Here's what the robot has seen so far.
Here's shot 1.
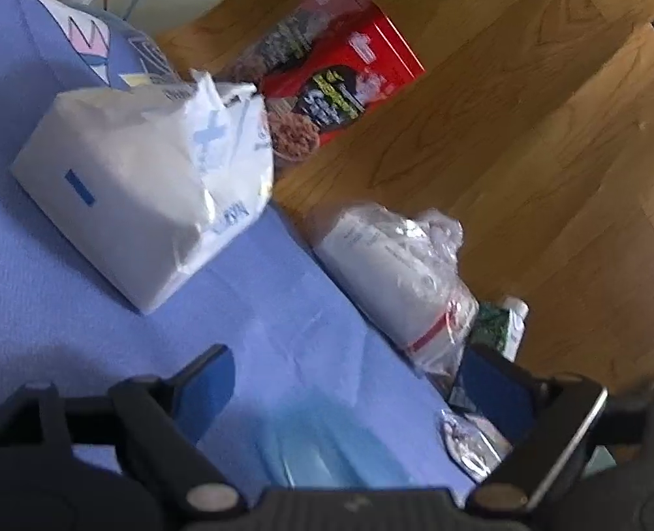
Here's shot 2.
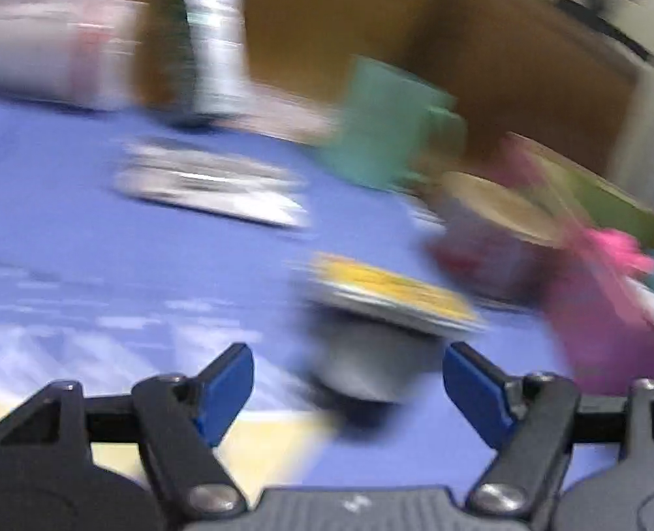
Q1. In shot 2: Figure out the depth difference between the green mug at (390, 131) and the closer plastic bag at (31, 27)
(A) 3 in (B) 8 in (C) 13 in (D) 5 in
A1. D

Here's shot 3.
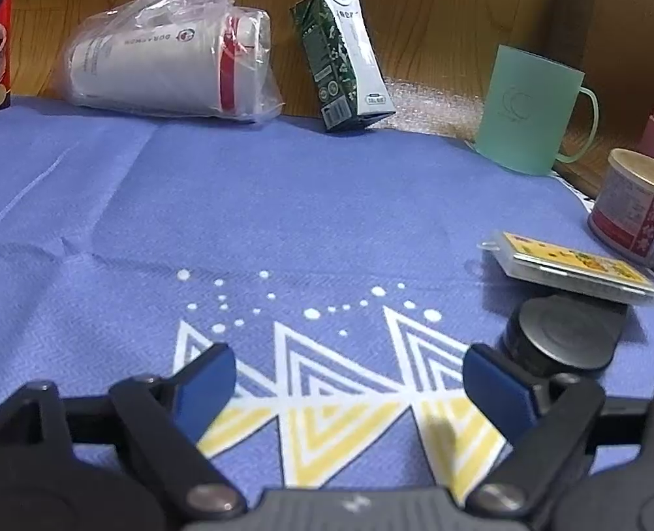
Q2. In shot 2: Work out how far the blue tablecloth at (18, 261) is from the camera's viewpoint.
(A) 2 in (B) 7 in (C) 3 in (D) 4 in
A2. B

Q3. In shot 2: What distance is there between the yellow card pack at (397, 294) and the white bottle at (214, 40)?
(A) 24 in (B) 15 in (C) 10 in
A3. C

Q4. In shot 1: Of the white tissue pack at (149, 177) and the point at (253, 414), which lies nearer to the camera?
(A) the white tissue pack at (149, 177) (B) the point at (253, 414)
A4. A

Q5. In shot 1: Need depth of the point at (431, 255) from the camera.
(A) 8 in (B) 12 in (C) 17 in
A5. C

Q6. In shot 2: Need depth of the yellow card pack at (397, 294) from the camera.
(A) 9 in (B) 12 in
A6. A

